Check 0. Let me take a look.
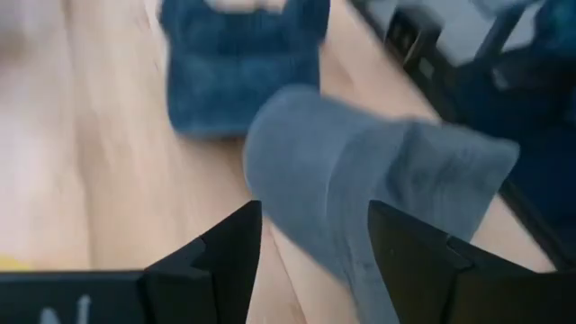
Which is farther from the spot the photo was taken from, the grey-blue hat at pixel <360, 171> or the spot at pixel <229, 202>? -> The spot at pixel <229, 202>.
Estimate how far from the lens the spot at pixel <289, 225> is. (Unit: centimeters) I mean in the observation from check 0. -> Approx. 23.4cm.
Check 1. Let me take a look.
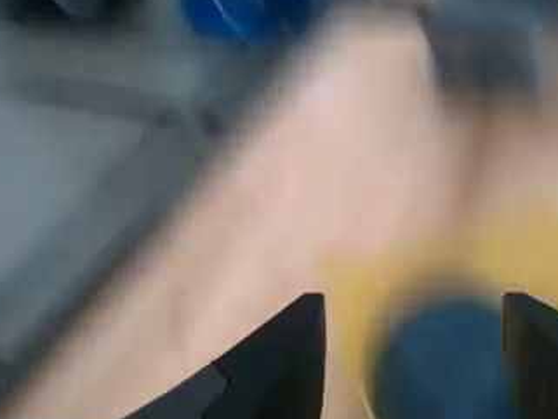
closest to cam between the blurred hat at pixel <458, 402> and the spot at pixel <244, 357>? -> The spot at pixel <244, 357>.
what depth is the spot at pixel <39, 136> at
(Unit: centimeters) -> Approx. 254.5cm.
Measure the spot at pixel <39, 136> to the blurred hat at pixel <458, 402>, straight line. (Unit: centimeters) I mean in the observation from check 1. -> Approx. 253.3cm.
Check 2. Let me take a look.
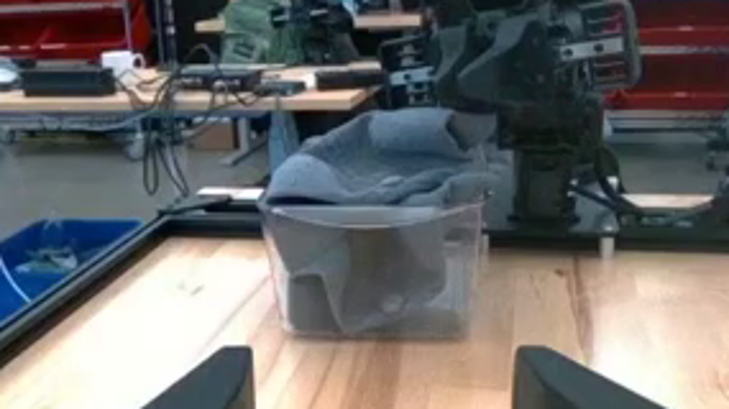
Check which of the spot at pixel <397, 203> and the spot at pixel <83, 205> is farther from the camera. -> The spot at pixel <83, 205>.
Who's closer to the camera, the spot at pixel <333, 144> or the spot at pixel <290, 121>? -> The spot at pixel <333, 144>.
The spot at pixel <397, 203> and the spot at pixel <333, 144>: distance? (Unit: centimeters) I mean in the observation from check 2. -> Approx. 8.1cm.
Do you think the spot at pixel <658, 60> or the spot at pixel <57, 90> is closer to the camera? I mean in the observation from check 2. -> The spot at pixel <57, 90>.
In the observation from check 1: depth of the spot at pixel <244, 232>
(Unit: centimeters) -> Approx. 52.7cm.
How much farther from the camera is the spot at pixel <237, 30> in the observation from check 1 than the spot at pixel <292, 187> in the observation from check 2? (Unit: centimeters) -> 245.2cm.
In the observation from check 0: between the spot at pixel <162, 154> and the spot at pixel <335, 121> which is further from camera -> The spot at pixel <162, 154>.
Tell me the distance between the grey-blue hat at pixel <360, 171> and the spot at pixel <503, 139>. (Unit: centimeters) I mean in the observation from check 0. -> Approx. 17.8cm.
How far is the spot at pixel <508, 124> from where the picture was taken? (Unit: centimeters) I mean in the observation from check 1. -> Approx. 58.0cm.
